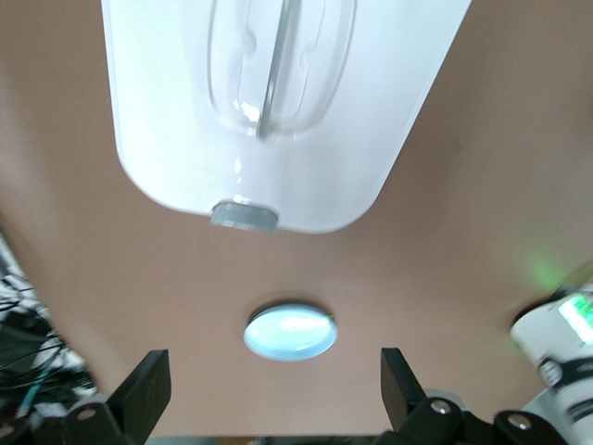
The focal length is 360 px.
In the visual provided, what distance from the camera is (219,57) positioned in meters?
0.26

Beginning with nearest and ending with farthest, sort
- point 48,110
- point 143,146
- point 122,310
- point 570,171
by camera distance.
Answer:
point 143,146 → point 48,110 → point 570,171 → point 122,310

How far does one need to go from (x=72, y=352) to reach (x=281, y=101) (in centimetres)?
80.6

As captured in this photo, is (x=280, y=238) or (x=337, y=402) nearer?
(x=280, y=238)

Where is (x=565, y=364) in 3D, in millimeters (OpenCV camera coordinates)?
(468, 247, 622)

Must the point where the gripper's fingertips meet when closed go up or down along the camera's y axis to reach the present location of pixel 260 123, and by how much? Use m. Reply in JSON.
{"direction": "up", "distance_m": 0.140}

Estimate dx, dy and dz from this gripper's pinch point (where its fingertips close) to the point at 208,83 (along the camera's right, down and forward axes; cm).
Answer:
(-5.6, -16.5, 10.4)

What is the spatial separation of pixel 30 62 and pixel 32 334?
57.3 cm

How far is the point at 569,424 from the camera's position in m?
0.59

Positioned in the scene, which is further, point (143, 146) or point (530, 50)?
point (530, 50)

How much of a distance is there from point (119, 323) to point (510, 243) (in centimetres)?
74.0

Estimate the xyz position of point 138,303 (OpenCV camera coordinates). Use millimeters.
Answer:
(-304, 151, 677)

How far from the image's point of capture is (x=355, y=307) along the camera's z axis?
2.268ft

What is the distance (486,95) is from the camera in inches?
16.84

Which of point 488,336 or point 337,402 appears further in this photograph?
point 337,402

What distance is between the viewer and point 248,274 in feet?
2.06

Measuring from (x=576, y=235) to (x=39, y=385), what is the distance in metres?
1.12

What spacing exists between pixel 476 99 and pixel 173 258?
0.50 metres

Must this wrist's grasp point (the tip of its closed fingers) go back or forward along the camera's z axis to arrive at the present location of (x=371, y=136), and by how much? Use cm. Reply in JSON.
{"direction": "forward", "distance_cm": 13.5}

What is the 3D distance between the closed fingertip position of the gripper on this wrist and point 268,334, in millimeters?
596

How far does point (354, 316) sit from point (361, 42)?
1.835 feet

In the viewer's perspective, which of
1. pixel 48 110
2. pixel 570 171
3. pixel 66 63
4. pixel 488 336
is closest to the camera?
pixel 66 63

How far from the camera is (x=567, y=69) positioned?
0.41 m

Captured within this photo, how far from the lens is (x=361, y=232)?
0.56m

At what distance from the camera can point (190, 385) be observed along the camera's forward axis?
2.935 feet

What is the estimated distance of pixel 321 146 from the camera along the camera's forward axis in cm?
30.1

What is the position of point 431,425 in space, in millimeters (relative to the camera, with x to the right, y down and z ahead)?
(36, 54, 95)
